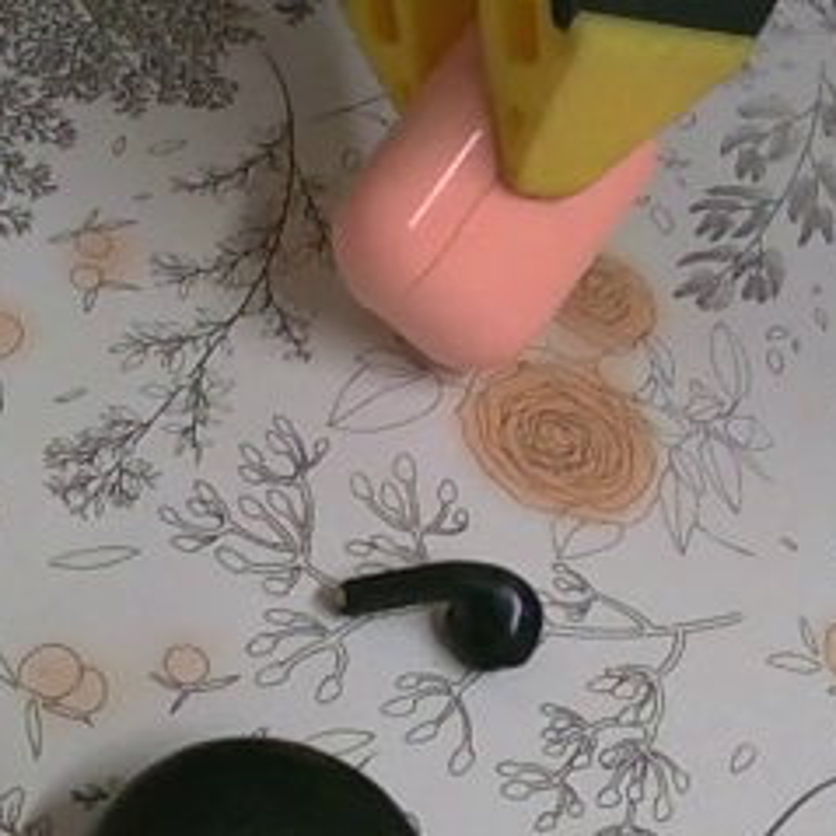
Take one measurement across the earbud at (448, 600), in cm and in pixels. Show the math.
Physical span ~ 2.7 cm
Opposite edges: (385, 573), (540, 639)
Span in pixels = sqrt((540 - 385)**2 + (639 - 573)**2) = 168 px
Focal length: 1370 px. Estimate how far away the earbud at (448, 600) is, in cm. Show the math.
Depth = focal length * physical span / span in pixels = 1370 * 2.7 / 168 = 22.0 cm
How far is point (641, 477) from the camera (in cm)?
25.4
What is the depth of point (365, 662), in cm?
21.7
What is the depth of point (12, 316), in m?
0.24
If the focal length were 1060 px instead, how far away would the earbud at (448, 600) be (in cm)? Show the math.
Depth = focal length * physical span / span in pixels = 1060 * 2.7 / 168 = 17.0 cm
